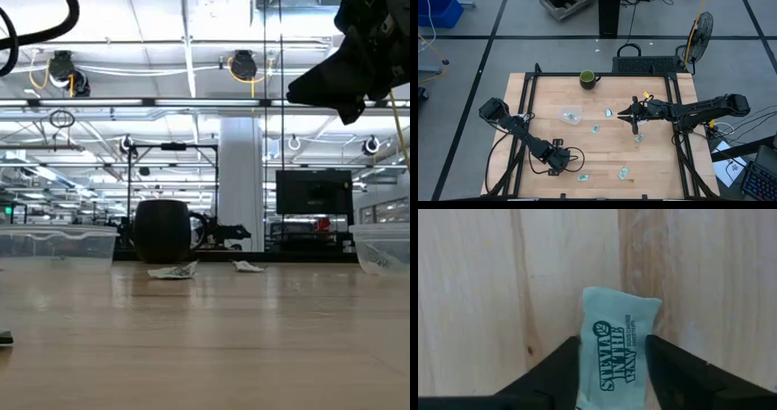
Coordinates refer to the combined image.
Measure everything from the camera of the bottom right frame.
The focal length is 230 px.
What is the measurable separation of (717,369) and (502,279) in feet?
0.299

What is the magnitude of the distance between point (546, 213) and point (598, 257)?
30mm

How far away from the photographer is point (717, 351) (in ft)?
0.377

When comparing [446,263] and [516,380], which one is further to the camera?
[446,263]

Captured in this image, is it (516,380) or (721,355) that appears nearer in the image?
(516,380)

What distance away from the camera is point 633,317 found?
0.103 m

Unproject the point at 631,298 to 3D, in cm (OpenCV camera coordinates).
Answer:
(1.5, -0.5, 10.5)

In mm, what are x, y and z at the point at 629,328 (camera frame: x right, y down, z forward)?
(14, 8, 103)

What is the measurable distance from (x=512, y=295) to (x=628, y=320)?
0.054m

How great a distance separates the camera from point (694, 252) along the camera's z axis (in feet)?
0.351

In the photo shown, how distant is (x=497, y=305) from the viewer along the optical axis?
10.5cm

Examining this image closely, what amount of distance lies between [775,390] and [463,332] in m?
0.154

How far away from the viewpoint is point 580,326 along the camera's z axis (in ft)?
0.355

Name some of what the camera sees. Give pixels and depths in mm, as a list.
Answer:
- pale green Stevia sachet (618, 353): 104 mm

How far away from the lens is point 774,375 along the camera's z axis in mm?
119

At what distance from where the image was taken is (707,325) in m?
0.113

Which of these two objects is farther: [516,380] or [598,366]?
[598,366]

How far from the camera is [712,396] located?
5.9 centimetres
